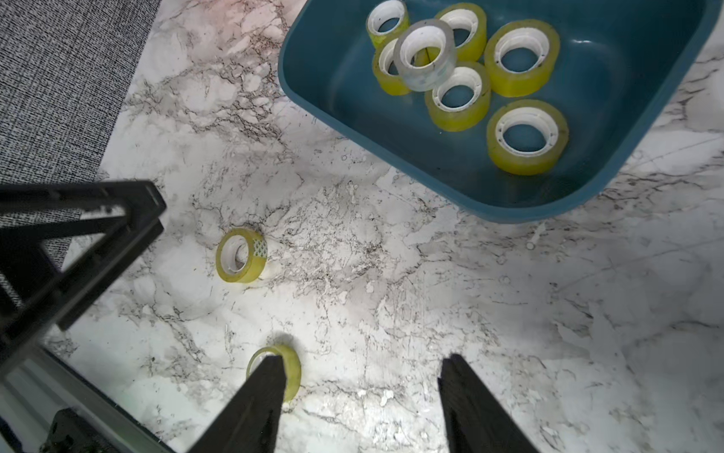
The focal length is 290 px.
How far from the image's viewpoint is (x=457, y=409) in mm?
87

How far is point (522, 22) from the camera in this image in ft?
0.670

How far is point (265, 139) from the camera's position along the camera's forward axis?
0.321 m

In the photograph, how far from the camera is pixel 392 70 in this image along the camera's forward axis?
26.4cm

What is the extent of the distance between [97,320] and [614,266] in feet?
1.769

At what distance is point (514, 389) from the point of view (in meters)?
0.182

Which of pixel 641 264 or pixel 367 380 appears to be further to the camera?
pixel 367 380

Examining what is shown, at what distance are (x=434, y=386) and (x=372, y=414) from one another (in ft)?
0.168

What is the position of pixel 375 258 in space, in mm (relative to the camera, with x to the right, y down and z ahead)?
(11, 24, 238)

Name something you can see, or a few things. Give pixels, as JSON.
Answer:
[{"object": "tape roll", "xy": [292, 368]}]

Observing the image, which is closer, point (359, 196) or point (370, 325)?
point (370, 325)

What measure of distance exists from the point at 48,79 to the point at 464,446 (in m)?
0.662

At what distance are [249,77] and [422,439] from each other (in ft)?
1.291

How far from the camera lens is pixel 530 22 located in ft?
0.662

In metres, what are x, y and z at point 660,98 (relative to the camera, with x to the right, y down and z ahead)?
(0.132, -0.053, 0.124)

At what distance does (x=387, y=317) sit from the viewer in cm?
22.4

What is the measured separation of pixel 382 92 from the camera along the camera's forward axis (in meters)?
0.264

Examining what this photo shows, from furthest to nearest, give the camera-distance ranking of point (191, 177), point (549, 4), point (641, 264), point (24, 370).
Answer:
point (24, 370) → point (191, 177) → point (549, 4) → point (641, 264)
